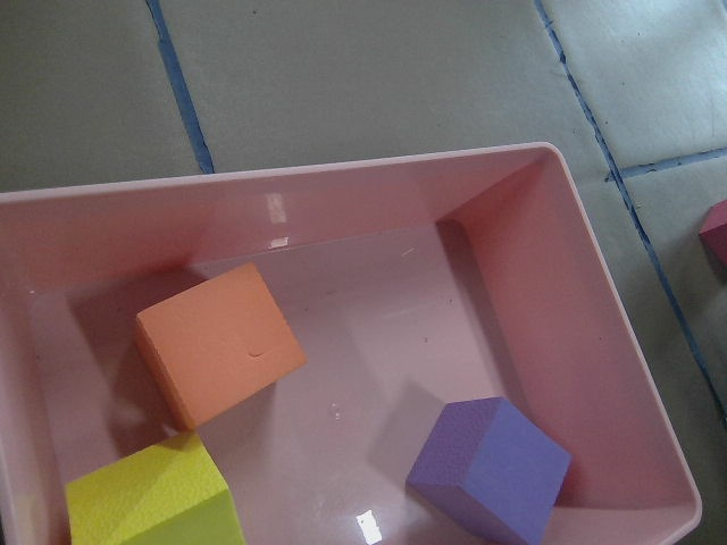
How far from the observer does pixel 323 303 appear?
1.148ft

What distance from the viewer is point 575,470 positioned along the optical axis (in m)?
0.375

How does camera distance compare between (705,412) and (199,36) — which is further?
(705,412)

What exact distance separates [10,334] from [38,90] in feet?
0.545

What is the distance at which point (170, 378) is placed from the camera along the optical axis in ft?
0.798

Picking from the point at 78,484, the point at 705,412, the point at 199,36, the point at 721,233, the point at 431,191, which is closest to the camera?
the point at 78,484

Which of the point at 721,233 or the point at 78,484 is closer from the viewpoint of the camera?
the point at 78,484

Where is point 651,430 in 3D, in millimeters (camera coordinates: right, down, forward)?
(175, 95, 320)

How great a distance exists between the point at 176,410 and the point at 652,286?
441 mm

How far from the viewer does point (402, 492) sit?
335 mm

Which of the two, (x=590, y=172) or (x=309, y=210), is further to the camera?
(x=590, y=172)

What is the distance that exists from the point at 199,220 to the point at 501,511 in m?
0.227

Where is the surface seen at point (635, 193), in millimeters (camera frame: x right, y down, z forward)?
(275, -82, 532)

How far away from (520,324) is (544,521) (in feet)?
0.458

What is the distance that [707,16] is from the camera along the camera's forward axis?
718 millimetres

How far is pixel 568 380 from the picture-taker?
0.367 meters

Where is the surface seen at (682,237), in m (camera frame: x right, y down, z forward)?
(0.329, -0.038, 0.543)

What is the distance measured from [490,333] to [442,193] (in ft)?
0.385

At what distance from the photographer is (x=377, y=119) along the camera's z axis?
0.419 meters

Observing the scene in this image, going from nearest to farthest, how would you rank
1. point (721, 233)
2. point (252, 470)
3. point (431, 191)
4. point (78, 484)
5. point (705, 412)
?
point (78, 484) < point (252, 470) < point (431, 191) < point (705, 412) < point (721, 233)

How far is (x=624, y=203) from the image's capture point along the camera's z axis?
519 mm

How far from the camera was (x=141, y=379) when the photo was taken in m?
0.290

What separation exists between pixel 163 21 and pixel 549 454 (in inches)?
15.03
